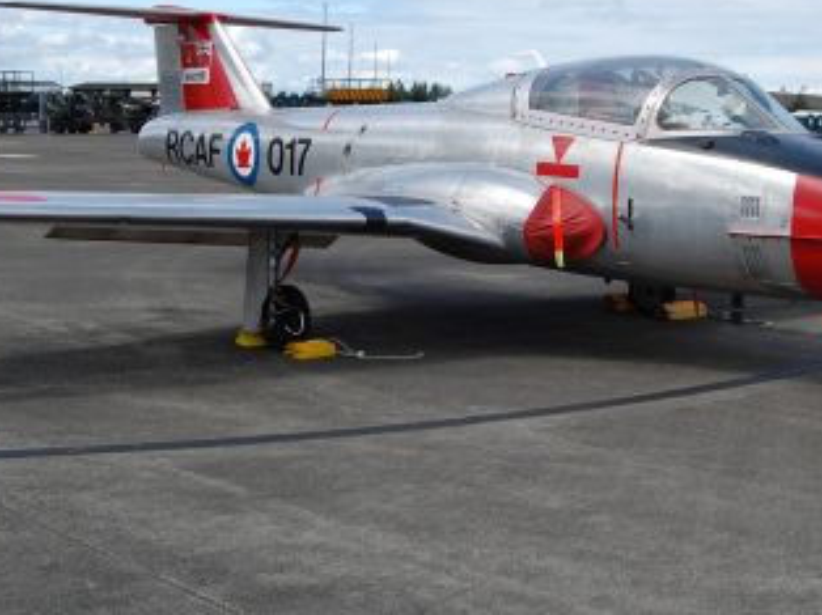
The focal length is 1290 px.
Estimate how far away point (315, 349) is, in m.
9.727
